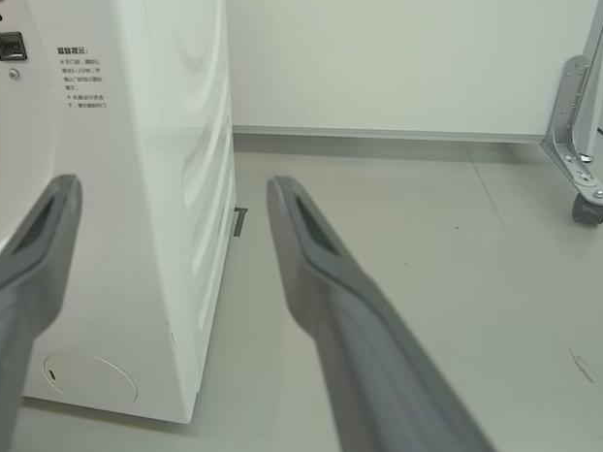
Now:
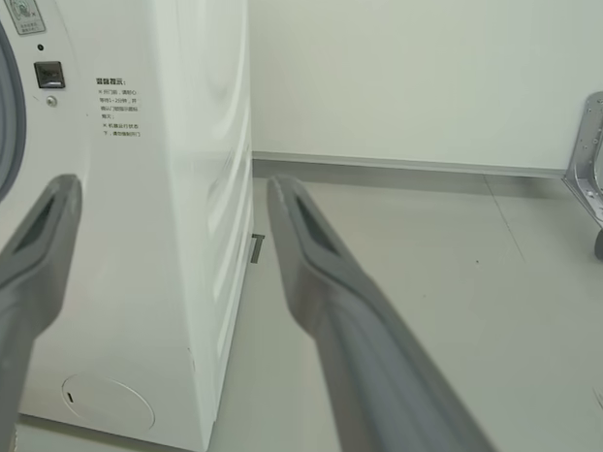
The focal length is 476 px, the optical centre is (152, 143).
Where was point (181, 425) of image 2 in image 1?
[164, 398]
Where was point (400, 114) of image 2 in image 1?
[381, 84]
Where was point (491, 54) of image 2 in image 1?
[470, 21]
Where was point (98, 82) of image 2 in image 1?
[59, 52]
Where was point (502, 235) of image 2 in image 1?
[481, 201]
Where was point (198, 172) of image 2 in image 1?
[171, 144]
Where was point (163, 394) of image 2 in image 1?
[144, 368]
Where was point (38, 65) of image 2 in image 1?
out of view
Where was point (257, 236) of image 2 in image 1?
[239, 209]
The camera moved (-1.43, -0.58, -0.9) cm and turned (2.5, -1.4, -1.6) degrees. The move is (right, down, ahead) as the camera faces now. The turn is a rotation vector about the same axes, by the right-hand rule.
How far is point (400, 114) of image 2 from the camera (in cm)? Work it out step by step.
In image 1: (381, 84)
Lens distortion: small
Without the rotation = (381, 84) rotated by (-2.5, 1.4, 1.6) degrees = (396, 111)
Parallax in x = 396 − 400 = -4 px, too small to triangulate
Estimated depth ≈ 87.0 cm
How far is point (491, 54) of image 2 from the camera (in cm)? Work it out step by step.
In image 1: (470, 21)
Lens distortion: too large to triangulate
Estimated depth ≈ 77.0 cm
